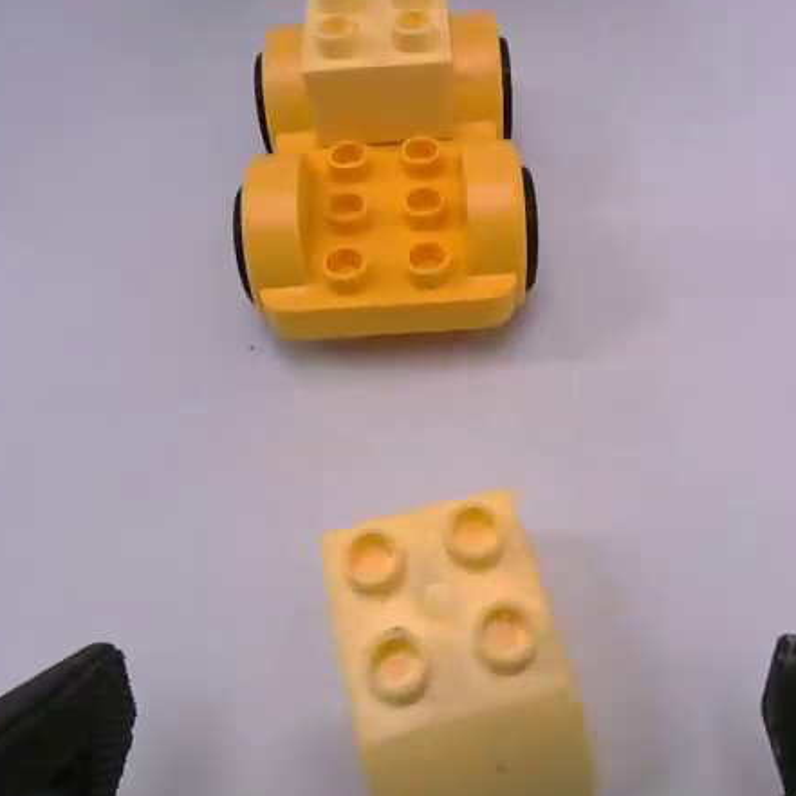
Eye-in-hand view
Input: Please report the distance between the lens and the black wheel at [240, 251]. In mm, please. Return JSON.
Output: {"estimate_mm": 142}
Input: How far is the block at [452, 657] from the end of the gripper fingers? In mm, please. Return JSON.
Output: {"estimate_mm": 3}
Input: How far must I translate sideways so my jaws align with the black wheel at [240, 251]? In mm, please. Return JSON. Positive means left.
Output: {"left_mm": 41}
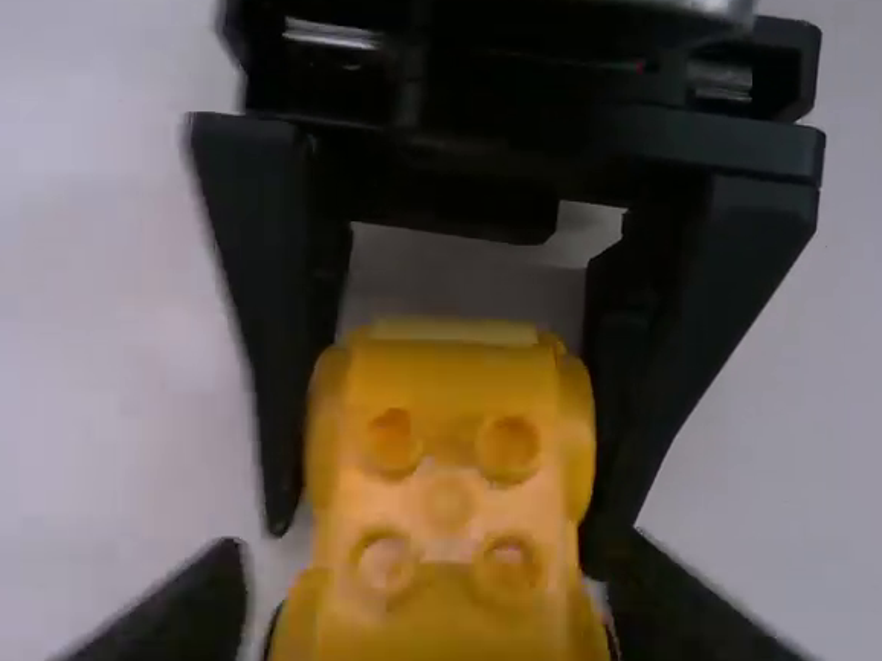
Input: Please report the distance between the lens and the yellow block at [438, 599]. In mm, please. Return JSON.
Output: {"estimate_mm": 82}
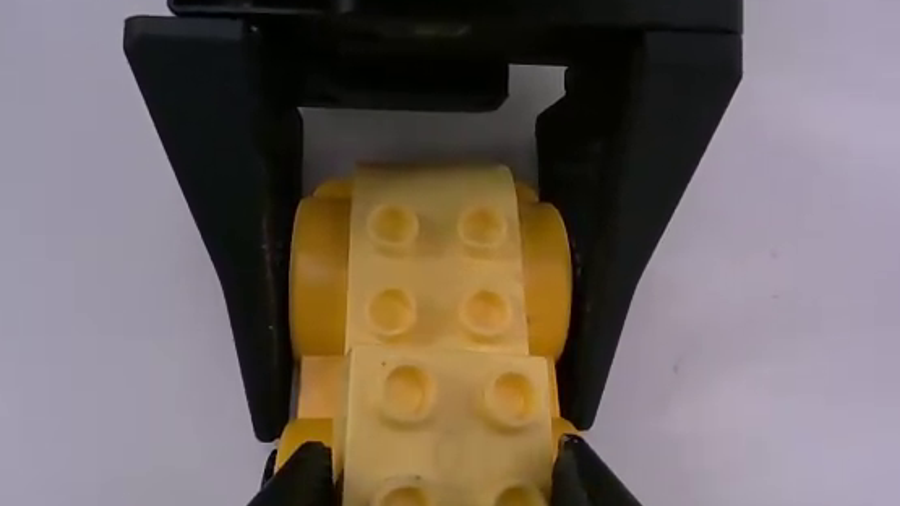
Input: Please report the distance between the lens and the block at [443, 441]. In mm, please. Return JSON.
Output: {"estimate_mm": 92}
